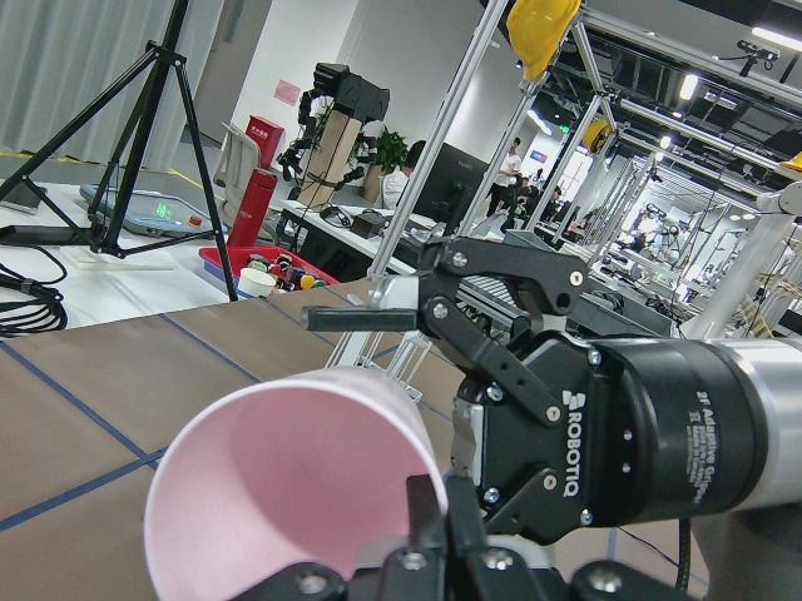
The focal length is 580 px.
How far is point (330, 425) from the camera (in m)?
0.221
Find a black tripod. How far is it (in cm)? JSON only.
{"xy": [102, 234], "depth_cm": 113.7}
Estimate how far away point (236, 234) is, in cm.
145.4
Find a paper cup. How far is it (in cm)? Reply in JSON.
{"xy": [288, 475], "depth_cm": 21.3}
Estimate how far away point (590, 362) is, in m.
0.222
